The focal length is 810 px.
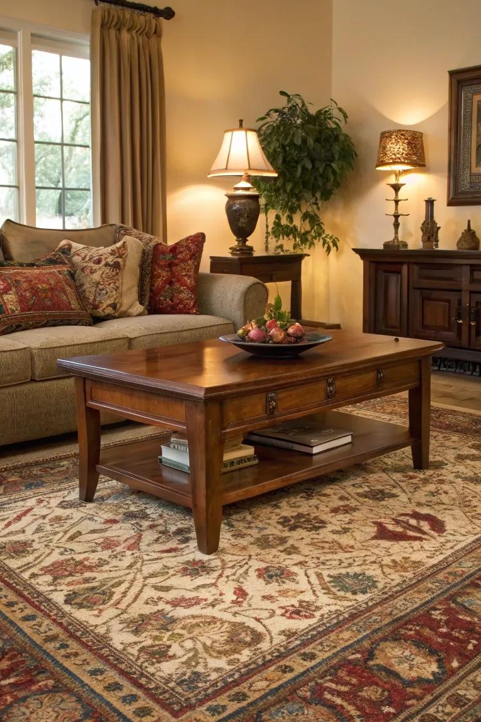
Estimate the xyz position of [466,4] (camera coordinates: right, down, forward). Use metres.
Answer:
(1.56, -2.45, 5.56)

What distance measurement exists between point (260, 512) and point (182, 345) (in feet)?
2.55

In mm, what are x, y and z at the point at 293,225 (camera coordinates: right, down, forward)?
(409, -1051, 6276)

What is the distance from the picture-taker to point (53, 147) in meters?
5.01

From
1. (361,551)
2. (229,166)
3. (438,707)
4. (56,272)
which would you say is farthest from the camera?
(229,166)

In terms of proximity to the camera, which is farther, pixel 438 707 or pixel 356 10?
pixel 356 10

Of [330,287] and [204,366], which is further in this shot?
[330,287]

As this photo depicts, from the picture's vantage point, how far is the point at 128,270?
422cm

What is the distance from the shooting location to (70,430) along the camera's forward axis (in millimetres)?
3638

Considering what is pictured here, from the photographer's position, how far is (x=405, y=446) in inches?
120

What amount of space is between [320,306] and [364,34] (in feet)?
7.07

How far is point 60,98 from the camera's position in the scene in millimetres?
5025

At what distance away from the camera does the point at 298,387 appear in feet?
8.42

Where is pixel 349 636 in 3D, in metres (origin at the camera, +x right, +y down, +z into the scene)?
(0.25, 0.64, 1.86)

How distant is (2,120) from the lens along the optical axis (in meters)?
4.76

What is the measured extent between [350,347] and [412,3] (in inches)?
154

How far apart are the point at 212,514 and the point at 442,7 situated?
4730 millimetres

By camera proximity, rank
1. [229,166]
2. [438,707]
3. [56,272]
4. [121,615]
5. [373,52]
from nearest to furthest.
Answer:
[438,707]
[121,615]
[56,272]
[229,166]
[373,52]

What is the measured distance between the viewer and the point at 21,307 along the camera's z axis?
3.69 meters

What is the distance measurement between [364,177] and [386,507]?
13.8 ft

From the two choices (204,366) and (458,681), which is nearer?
(458,681)

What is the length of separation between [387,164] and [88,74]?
6.95 ft

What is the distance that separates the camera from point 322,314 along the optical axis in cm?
682
